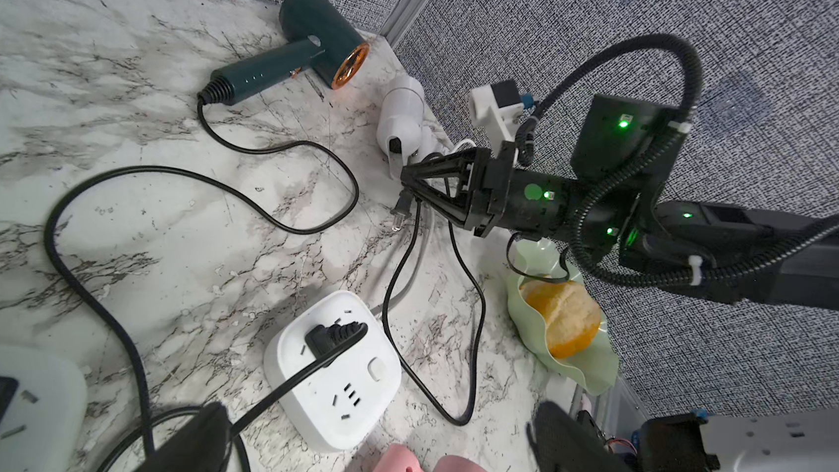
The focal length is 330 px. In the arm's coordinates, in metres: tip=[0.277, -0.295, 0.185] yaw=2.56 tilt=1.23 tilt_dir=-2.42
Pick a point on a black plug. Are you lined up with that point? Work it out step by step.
Black plug: pixel (323, 338)
Spot straight below the gripper: (207, 468)
Offset right in the image: about 0.047 m
Offset up in the image: about 0.073 m
Image right, in the arm's axes = (cos(yaw), sin(yaw)) = (cos(2.56), sin(2.56)) = (-0.836, 0.549)
Image up, in the arm's axes = (-sin(yaw), cos(yaw)) = (-0.549, -0.836)
Move = offset right * image right + offset up * image up = 0.047 * (-0.836, 0.549) + 0.073 * (-0.549, -0.836) = (-0.079, -0.035) m
Target = tip + move = (0.277, -0.295) + (-0.079, -0.035) = (0.198, -0.330) m
Length of the move = sqrt((-0.079)^2 + (-0.035)^2) = 0.086 m
Lined up (within 0.02 m)? 0.086 >= 0.02, so no
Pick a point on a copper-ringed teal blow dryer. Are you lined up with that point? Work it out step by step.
Copper-ringed teal blow dryer: pixel (326, 46)
Spot straight below the gripper: (207, 468)
Offset right in the image: about 0.005 m
Offset up in the image: about 0.417 m
Image right, in the arm's axes = (cos(yaw), sin(yaw)) = (cos(2.56), sin(2.56)) = (-0.836, 0.549)
Image up, in the arm's axes = (-sin(yaw), cos(yaw)) = (-0.549, -0.836)
Move = offset right * image right + offset up * image up = 0.005 * (-0.836, 0.549) + 0.417 * (-0.549, -0.836) = (-0.233, -0.346) m
Target = tip + move = (0.277, -0.295) + (-0.233, -0.346) = (0.044, -0.641) m
Length of the move = sqrt((-0.233)^2 + (-0.346)^2) = 0.417 m
Lined up (within 0.02 m)? 0.417 >= 0.02, so no
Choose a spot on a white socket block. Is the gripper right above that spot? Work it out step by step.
White socket block: pixel (336, 405)
Spot straight below the gripper: (207, 468)
Offset right in the image: about 0.072 m
Offset up in the image: about 0.036 m
Image right, in the arm's axes = (cos(yaw), sin(yaw)) = (cos(2.56), sin(2.56)) = (-0.836, 0.549)
Image up, in the arm's axes = (-sin(yaw), cos(yaw)) = (-0.549, -0.836)
Move = offset right * image right + offset up * image up = 0.072 * (-0.836, 0.549) + 0.036 * (-0.549, -0.836) = (-0.080, 0.009) m
Target = tip + move = (0.277, -0.295) + (-0.080, 0.009) = (0.197, -0.286) m
Length of the move = sqrt((-0.080)^2 + 0.009^2) = 0.081 m
Lined up (within 0.02 m)? 0.081 >= 0.02, so no
